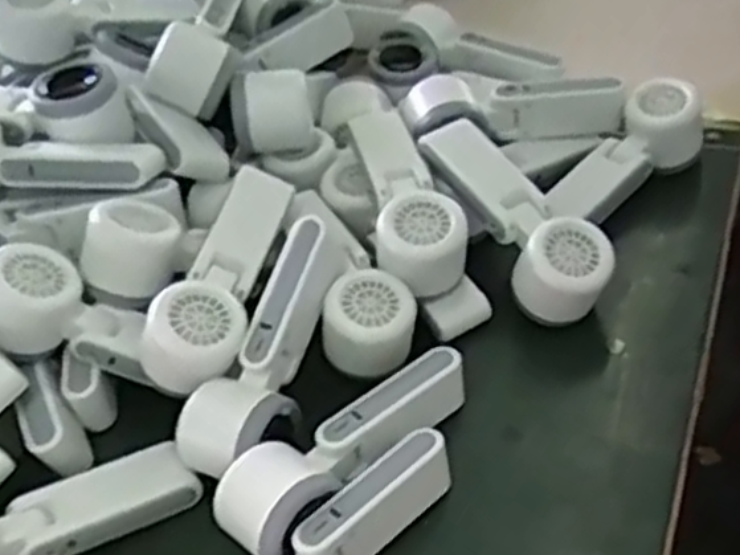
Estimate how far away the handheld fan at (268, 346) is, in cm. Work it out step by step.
Edges: (338, 245), (199, 474)
Physical span ≈ 16.4 cm
Span in pixels = √((338 - 199)² + (474 - 245)²) = 268 px
Focal length ≈ 960 px
Depth = focal length × physical span / span in pixels = 960 × 16.4 / 268 = 58.7 cm
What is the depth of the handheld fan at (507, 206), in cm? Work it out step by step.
Edges: (460, 118), (585, 316)
Physical span ≈ 16.0 cm
Span in pixels = √((585 - 460)² + (316 - 118)²) = 234 px
Depth = focal length × physical span / span in pixels = 960 × 16.0 / 234 = 65.6 cm
